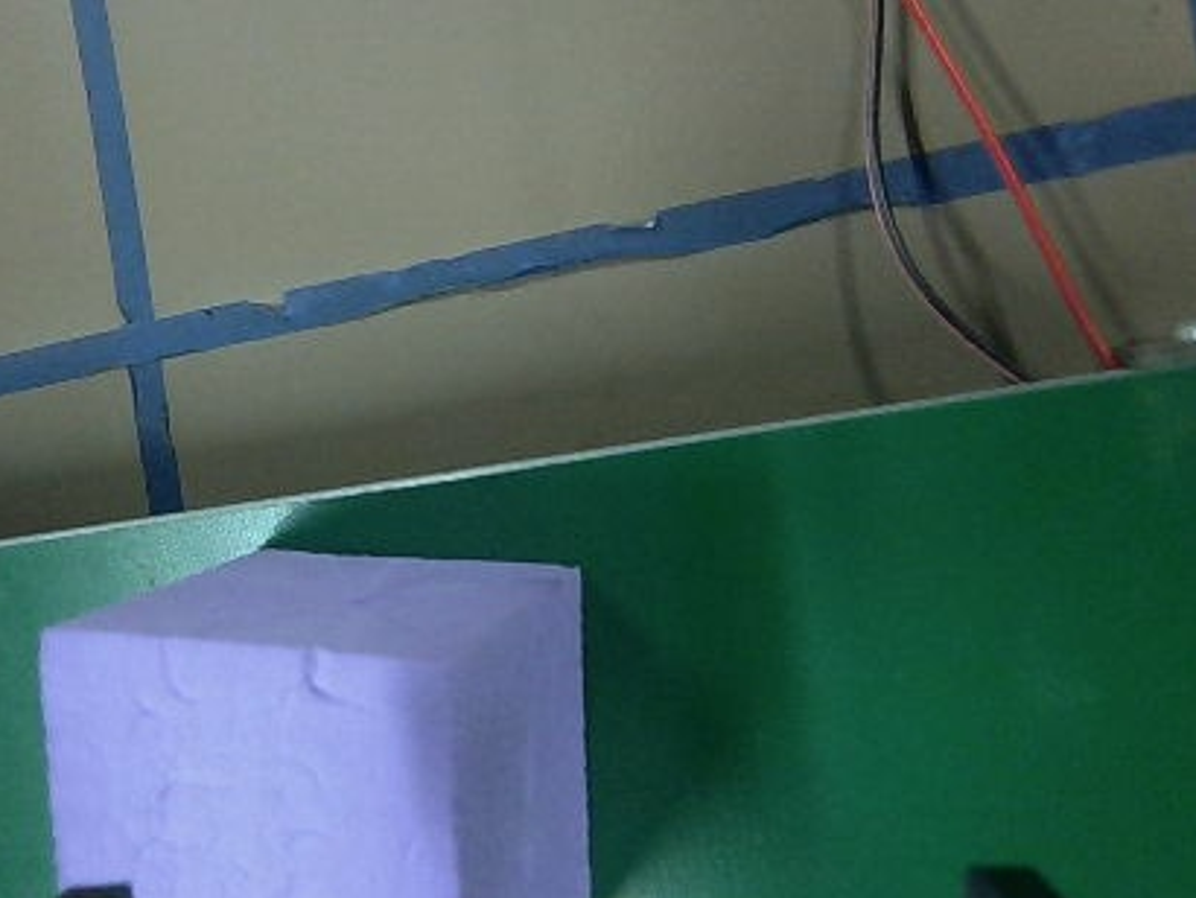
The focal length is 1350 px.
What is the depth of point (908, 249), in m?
0.27
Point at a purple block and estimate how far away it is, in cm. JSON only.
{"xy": [322, 753], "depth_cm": 18.2}
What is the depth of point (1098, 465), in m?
0.19
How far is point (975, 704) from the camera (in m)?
0.20
